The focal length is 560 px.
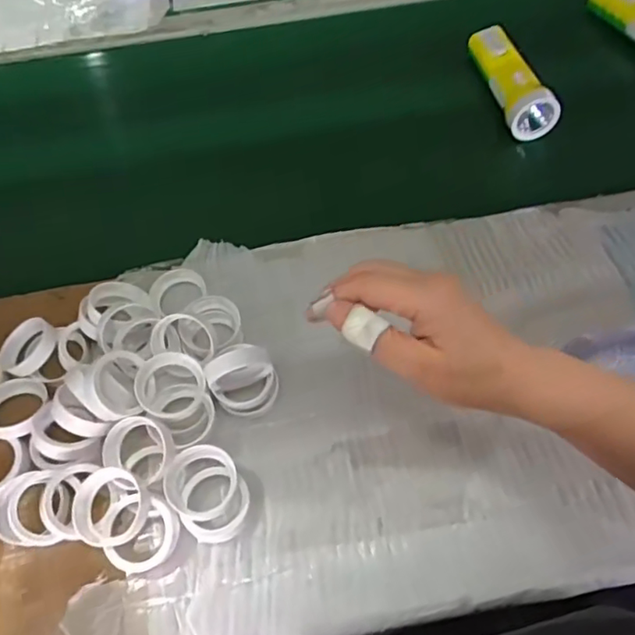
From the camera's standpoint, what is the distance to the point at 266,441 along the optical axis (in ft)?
1.505

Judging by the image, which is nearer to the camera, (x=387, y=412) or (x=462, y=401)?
(x=462, y=401)

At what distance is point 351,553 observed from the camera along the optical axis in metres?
0.403

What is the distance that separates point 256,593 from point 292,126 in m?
0.762

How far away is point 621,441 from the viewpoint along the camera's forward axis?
0.323 m

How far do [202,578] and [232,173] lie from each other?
0.783 m

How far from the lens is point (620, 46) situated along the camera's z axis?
726mm

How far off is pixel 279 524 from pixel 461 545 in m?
0.135

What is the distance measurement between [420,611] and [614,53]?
733 millimetres

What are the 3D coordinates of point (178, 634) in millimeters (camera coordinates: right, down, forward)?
(-96, 220, 385)

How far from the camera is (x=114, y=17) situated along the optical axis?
0.796 metres

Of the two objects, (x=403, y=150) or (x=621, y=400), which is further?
(x=403, y=150)

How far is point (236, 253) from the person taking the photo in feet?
1.808

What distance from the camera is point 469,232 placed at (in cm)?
55.2

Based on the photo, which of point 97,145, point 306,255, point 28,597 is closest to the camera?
point 28,597

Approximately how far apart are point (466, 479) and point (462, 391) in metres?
0.135

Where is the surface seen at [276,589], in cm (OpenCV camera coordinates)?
(-2.9, 19.2, 39.3)

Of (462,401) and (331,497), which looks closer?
(462,401)

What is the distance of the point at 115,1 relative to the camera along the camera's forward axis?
0.825 m

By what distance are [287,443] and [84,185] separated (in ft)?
2.605

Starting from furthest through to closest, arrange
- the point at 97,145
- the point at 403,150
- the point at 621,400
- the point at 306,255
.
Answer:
the point at 97,145 > the point at 403,150 > the point at 306,255 > the point at 621,400

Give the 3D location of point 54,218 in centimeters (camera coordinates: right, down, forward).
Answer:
(-49.2, -18.6, 104.3)

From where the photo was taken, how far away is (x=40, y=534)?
1.340 feet
